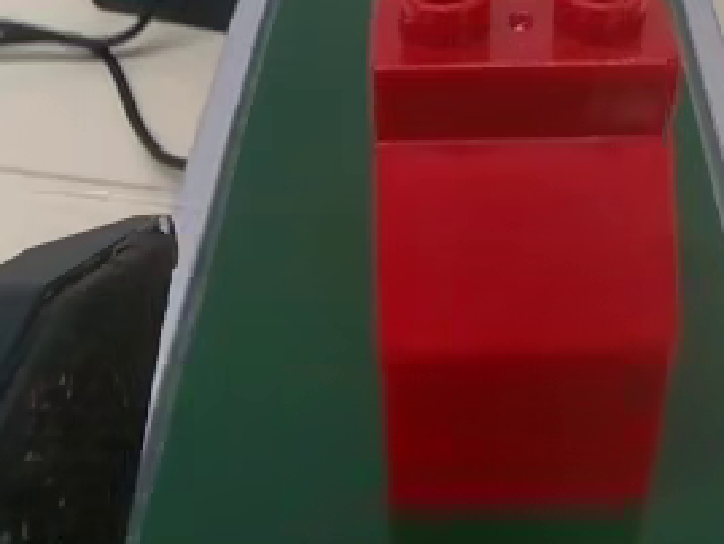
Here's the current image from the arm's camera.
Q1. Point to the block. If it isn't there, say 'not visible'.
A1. [523, 241]

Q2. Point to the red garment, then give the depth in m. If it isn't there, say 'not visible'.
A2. not visible

